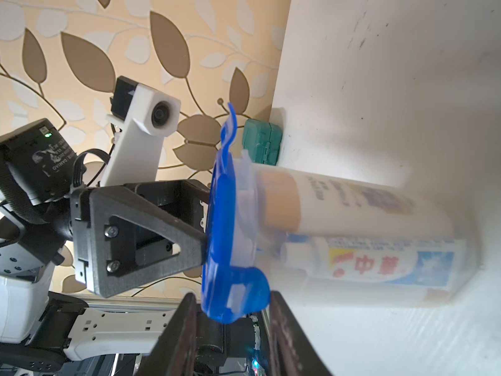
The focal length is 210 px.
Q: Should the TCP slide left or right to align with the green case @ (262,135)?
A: Hmm, right.
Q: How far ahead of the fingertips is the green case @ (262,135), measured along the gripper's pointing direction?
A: Still 34.3 centimeters.
